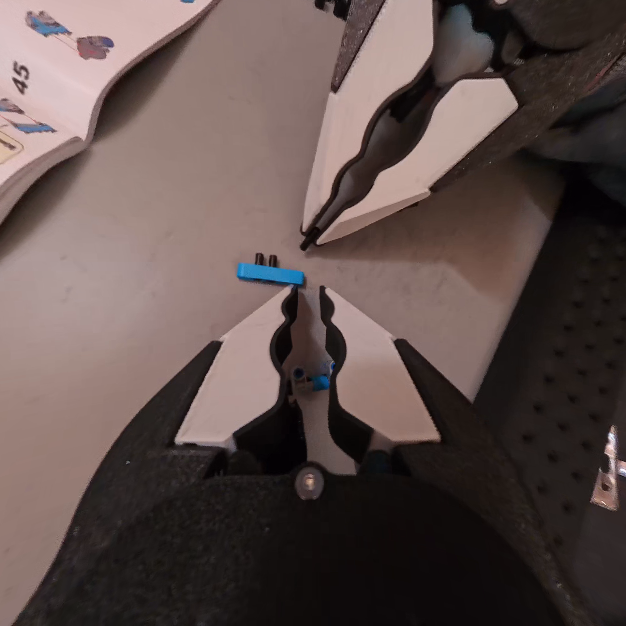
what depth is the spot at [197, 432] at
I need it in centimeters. Roughly 6.5 cm.
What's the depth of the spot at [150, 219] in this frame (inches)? Roughly 5.8 in.
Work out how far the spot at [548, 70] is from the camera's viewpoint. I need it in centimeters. Roughly 9.6 cm.
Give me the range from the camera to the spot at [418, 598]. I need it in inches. Roughly 1.5 in.
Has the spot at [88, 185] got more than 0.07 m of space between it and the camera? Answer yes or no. Yes.
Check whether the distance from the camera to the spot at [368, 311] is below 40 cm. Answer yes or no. Yes.
